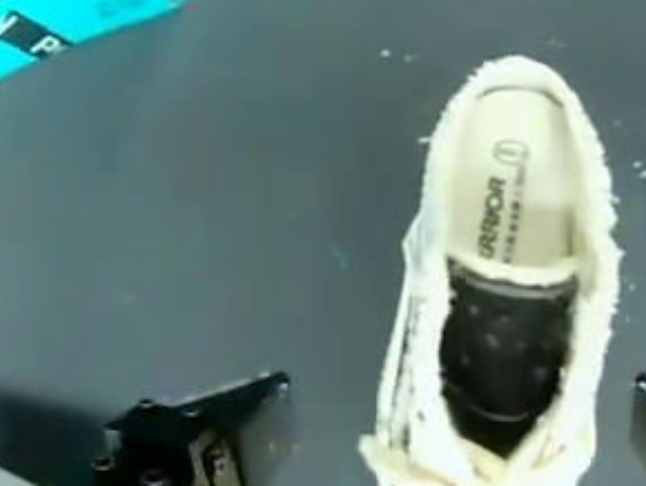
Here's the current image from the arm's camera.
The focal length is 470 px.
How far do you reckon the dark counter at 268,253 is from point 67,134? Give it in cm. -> 21.3 cm
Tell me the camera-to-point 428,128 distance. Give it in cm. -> 25.2 cm
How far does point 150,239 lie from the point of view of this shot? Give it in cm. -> 29.7 cm
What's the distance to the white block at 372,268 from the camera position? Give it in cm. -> not in this picture
